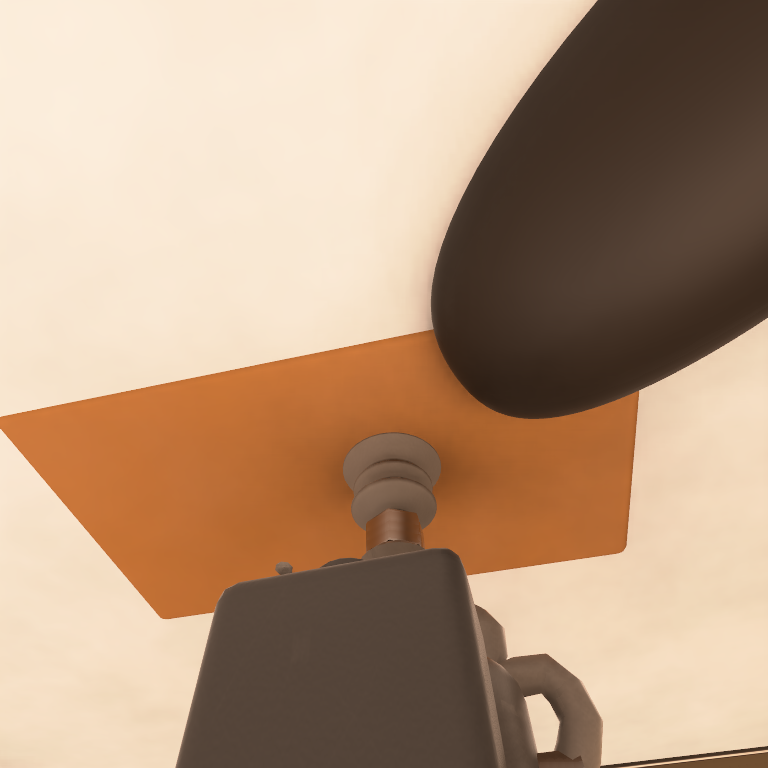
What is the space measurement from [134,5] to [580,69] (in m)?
0.066

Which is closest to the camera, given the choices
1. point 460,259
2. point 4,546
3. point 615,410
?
point 460,259

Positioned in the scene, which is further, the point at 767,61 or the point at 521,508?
the point at 521,508

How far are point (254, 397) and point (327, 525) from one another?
0.154 ft

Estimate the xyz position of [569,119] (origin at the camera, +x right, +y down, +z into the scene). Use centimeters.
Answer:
(2.7, -3.9, 7.8)

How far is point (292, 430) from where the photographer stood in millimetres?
126

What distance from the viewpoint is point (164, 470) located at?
13.3 cm

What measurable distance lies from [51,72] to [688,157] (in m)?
0.096

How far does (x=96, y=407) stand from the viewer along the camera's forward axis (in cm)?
12.1

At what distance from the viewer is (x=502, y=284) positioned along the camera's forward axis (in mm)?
89

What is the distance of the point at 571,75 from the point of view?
79 mm

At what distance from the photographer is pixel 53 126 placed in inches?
3.44

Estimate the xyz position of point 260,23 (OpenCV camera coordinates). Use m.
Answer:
(-0.019, -0.054, 0.080)

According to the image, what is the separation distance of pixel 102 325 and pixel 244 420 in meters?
0.036

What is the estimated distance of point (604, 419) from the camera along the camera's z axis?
12.6 cm

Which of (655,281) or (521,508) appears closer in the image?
(655,281)

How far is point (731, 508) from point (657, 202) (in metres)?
0.113

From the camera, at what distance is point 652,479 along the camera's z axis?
14.1 centimetres

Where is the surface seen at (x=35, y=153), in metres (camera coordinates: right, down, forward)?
(-0.059, -0.039, 0.090)

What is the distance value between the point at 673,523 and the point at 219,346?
13.3 cm

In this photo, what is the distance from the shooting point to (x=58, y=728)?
0.219 metres

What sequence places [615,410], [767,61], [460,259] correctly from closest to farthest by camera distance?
1. [767,61]
2. [460,259]
3. [615,410]
